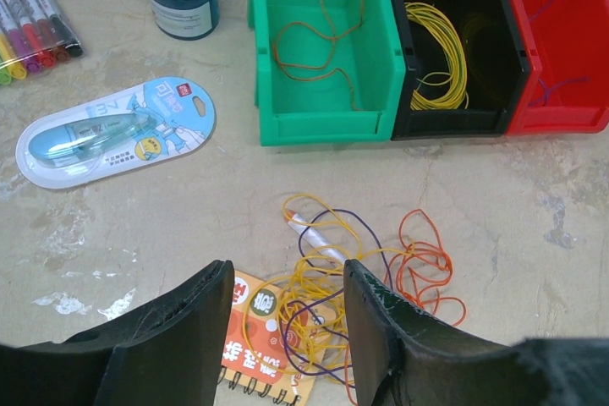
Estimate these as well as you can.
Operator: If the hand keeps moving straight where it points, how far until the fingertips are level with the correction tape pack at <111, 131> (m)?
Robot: around 0.173 meters
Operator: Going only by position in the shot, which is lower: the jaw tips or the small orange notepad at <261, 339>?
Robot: the small orange notepad at <261, 339>
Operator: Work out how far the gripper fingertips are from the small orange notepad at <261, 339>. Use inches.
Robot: around 6.6 inches
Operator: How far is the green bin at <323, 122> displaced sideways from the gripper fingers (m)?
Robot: right 0.022 meters
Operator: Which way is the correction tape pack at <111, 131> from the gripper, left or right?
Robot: left
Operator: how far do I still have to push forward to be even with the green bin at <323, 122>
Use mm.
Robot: around 183 millimeters
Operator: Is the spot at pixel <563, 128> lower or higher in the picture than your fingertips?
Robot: higher
